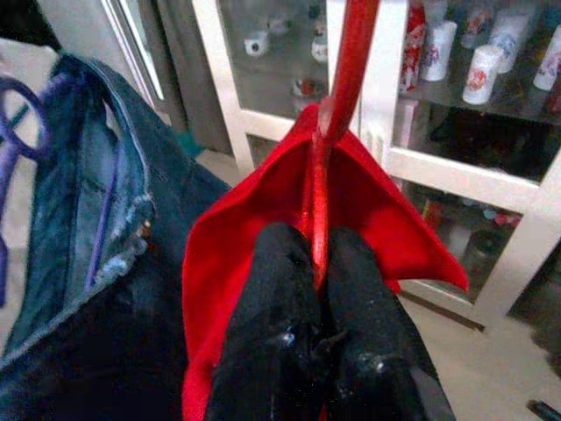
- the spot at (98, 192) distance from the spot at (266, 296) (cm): 22.6
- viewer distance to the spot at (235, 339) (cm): 6.1
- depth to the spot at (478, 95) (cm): 65.0
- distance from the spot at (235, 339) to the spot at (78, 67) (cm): 23.9
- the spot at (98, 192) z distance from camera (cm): 25.0
